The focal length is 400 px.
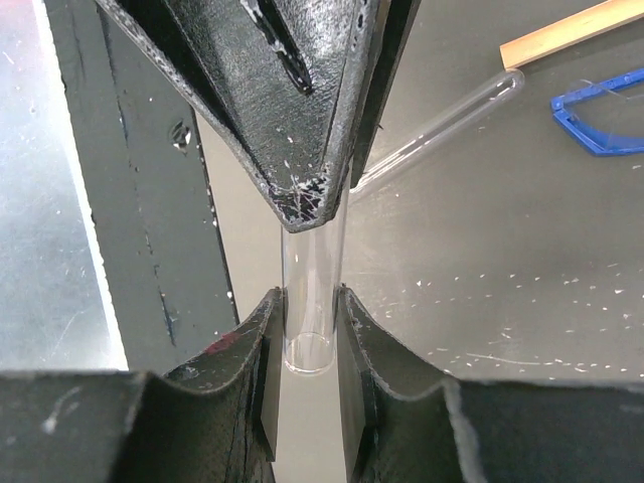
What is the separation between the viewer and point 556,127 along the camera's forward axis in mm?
205

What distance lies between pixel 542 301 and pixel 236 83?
20.5cm

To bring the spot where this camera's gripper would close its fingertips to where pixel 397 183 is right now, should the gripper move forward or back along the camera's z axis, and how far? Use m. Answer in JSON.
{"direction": "forward", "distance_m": 0.089}

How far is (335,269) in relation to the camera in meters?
0.130

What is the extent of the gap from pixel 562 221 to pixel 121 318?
12.83 inches

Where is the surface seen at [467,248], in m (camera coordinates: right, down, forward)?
(0.084, 0.002, 0.228)

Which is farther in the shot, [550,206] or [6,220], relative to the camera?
[6,220]

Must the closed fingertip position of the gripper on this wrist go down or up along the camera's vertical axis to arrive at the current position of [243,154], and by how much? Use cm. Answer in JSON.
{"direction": "up", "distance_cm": 4.1}

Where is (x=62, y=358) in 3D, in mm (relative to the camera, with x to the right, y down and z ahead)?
(-237, 104, 357)

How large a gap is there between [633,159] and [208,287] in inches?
10.63

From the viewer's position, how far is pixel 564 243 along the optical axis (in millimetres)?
210

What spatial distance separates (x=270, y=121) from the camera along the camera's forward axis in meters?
0.086

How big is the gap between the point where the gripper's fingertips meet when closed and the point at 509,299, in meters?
0.134

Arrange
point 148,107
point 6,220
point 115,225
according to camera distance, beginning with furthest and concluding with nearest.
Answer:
point 6,220
point 115,225
point 148,107

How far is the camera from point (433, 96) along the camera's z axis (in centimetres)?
22.4

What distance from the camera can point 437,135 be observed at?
0.226m

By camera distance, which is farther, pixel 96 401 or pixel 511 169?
pixel 511 169

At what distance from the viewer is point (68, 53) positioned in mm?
311

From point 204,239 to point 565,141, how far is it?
23.5cm

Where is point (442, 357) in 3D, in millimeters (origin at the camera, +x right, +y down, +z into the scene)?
(74, 69, 241)

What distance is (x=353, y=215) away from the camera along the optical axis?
0.820ft

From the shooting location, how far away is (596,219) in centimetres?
20.4

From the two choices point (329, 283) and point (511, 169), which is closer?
point (329, 283)

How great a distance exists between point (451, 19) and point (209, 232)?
0.205 metres

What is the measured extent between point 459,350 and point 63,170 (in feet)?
1.107

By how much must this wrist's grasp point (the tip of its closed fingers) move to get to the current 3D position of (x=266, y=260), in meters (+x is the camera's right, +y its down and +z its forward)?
(-0.035, -0.010, 0.127)

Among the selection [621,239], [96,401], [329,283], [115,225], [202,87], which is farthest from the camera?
[115,225]
